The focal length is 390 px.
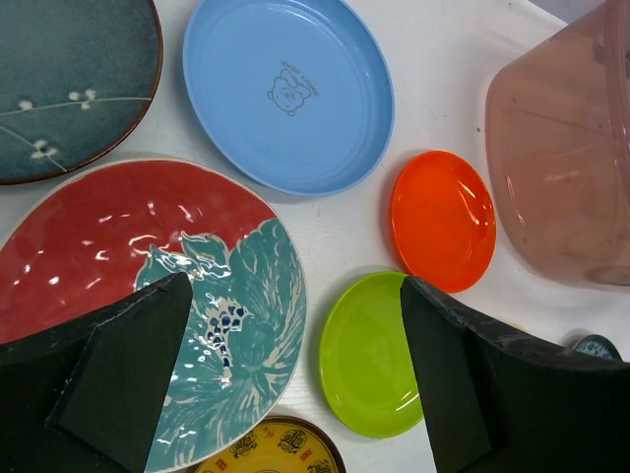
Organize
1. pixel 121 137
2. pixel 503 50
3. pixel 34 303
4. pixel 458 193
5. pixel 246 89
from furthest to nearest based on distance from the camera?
pixel 503 50 → pixel 458 193 → pixel 246 89 → pixel 121 137 → pixel 34 303

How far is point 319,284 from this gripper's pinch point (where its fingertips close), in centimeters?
20.3

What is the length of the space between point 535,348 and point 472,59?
493 millimetres

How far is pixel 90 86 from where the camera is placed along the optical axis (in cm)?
27.0

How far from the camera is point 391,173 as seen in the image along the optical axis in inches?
15.73

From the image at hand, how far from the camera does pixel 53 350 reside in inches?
2.97

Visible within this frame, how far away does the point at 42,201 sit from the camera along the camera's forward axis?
23.9 cm

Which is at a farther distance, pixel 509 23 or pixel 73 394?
pixel 509 23

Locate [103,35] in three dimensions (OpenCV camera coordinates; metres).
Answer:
(-0.147, -0.147, 0.275)

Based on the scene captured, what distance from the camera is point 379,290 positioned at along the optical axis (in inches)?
14.52

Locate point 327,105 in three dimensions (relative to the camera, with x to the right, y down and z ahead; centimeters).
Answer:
(1.9, -12.7, 36.7)

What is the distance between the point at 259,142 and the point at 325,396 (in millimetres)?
223

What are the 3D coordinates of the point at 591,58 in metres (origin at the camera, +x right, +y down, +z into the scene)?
(0.257, -0.164, 0.346)

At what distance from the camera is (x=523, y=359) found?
6.8 cm

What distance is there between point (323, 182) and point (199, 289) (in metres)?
0.142

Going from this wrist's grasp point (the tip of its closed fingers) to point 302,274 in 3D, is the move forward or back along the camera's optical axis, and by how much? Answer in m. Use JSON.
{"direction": "forward", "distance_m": 0.167}

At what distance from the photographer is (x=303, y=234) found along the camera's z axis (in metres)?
0.348

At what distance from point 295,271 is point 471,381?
0.776ft

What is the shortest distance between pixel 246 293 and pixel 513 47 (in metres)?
0.490

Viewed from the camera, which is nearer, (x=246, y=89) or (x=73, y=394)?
(x=73, y=394)

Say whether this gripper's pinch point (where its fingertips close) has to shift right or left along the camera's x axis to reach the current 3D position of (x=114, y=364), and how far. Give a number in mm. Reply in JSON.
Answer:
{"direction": "left", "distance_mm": 42}

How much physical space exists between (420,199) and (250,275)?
20.4cm

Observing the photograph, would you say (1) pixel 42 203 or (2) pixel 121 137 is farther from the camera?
(2) pixel 121 137

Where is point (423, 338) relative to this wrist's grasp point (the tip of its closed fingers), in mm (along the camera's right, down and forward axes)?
(41, 14, -30)

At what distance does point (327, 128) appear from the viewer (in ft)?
1.194

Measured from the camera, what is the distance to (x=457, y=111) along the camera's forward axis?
454mm

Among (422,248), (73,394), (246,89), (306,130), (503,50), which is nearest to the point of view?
(73,394)
